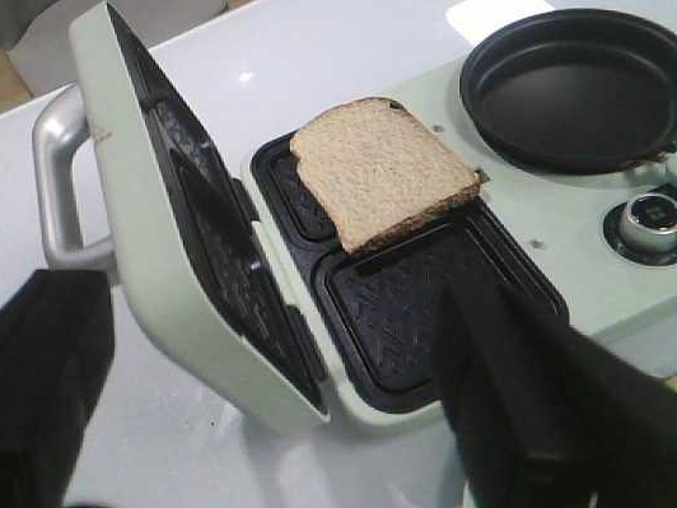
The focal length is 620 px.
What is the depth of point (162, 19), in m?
1.374
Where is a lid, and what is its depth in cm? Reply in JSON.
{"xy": [200, 288], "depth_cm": 23.0}
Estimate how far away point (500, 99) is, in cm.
49.7
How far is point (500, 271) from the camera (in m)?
0.405
